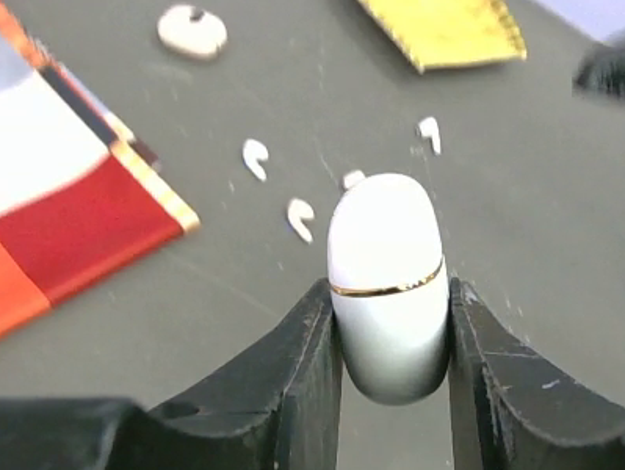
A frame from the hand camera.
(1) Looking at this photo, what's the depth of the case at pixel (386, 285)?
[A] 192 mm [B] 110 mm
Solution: B
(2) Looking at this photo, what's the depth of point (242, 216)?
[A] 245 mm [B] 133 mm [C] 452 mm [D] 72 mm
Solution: C
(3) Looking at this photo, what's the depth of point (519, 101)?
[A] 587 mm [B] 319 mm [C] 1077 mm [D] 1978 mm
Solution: A
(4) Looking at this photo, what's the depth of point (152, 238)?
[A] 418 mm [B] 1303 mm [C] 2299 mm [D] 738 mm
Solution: A
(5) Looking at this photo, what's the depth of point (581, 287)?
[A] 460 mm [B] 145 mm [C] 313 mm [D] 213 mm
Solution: A
